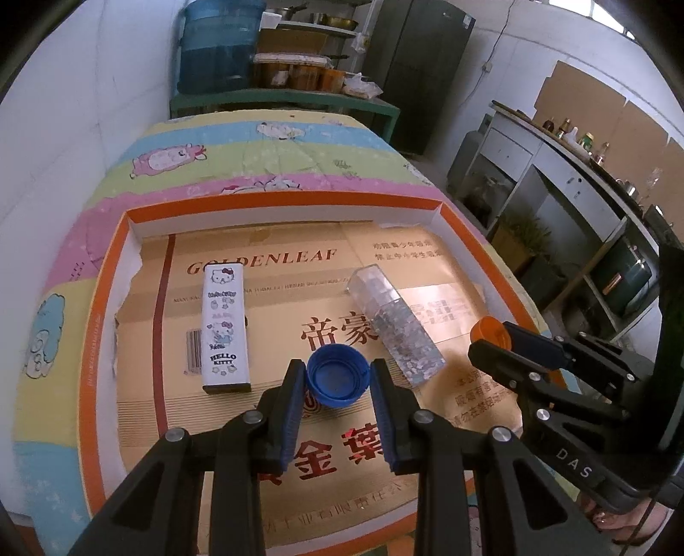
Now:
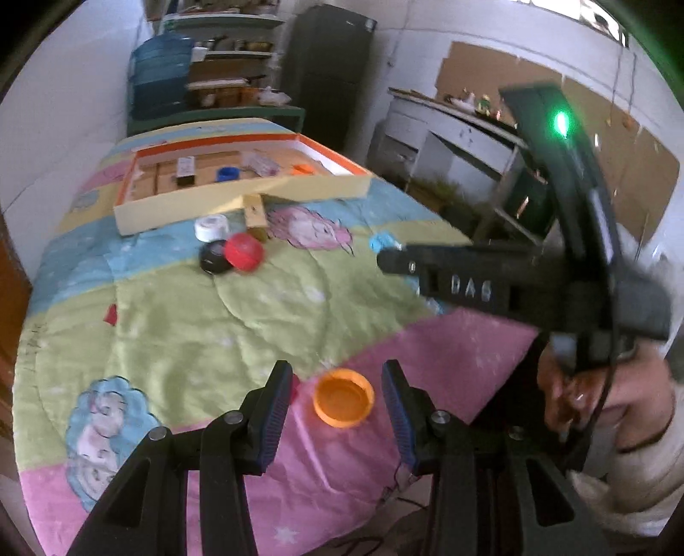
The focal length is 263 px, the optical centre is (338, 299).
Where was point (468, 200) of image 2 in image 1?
[558, 257]
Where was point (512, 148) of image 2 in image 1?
[620, 216]
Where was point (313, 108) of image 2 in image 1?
[402, 105]
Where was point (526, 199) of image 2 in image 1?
[618, 276]
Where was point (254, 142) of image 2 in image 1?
[367, 205]
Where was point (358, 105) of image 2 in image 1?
[445, 108]
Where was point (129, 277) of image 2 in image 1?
out of view
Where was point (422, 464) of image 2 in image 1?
on the gripper
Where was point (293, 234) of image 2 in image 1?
out of view
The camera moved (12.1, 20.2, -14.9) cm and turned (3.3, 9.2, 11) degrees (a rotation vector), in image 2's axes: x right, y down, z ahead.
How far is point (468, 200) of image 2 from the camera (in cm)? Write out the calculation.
Match in image 1: (558, 257)
Lens distortion: too large to triangulate
Depth ≈ 130.1 cm
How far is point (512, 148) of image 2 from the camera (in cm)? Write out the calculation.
Match in image 1: (620, 216)
Lens distortion: too large to triangulate
Depth ≈ 81.6 cm
